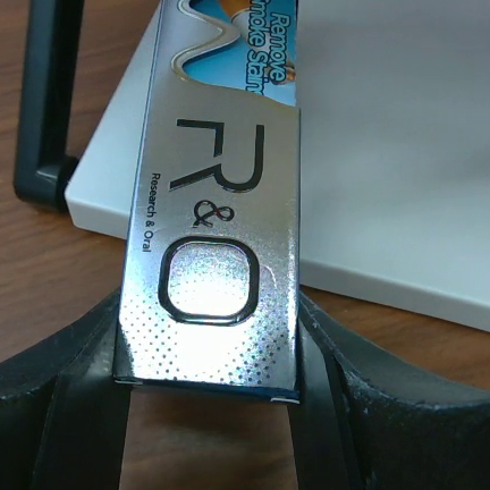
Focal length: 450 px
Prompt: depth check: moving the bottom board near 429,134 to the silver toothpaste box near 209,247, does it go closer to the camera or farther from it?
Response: closer

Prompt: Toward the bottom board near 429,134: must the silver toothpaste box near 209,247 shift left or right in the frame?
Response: right

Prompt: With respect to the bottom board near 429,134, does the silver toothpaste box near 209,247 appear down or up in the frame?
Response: down

